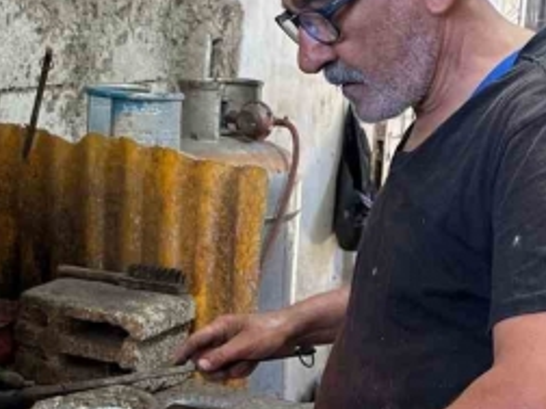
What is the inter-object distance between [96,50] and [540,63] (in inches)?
125

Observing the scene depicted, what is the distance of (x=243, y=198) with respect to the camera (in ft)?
11.9

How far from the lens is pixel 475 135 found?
1555mm

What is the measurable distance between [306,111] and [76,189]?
8.86 feet

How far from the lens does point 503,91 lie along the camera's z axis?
155cm

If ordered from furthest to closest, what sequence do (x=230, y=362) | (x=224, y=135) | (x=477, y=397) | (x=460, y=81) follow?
(x=224, y=135), (x=230, y=362), (x=460, y=81), (x=477, y=397)

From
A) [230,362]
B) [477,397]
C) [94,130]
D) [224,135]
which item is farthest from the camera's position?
[224,135]

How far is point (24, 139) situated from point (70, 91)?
0.58 m

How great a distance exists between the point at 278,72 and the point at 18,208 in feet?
7.70

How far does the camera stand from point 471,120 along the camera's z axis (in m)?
1.59

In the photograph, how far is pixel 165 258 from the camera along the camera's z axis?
3.69 meters

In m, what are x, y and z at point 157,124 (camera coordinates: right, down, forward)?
(-0.46, -0.31, 4.03)

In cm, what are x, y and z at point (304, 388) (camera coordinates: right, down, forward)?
(20, 116, 643)

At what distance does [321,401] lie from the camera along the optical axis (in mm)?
1900

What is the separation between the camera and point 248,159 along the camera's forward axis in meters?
4.43

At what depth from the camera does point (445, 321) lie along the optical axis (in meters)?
1.61

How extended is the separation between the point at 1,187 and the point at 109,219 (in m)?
0.49

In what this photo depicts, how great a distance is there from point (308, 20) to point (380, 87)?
166 millimetres

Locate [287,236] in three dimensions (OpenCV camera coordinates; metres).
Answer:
(0.06, 0.15, 4.61)

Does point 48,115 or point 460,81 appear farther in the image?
point 48,115

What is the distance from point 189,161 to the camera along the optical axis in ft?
11.9

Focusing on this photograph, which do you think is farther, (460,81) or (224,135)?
(224,135)

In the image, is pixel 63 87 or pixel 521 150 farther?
pixel 63 87
